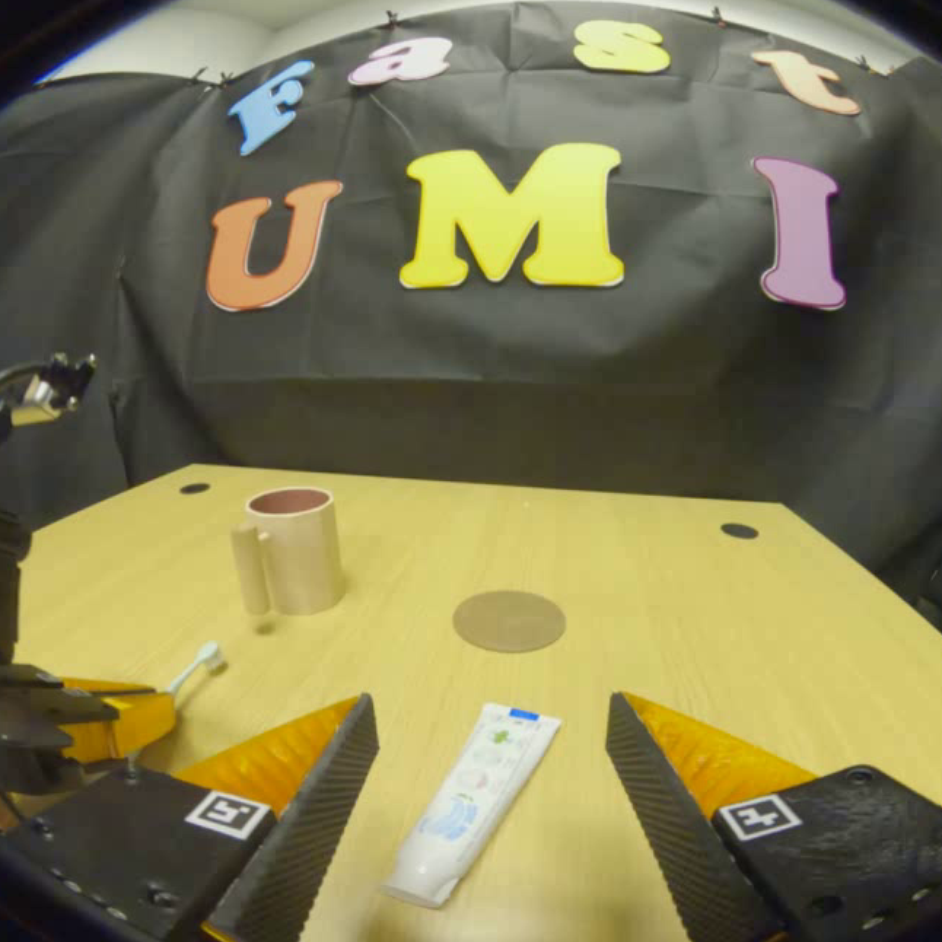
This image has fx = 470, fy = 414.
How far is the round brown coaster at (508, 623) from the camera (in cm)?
40.4
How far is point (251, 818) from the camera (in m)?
0.061
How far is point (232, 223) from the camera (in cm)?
70.5
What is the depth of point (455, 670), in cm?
32.0
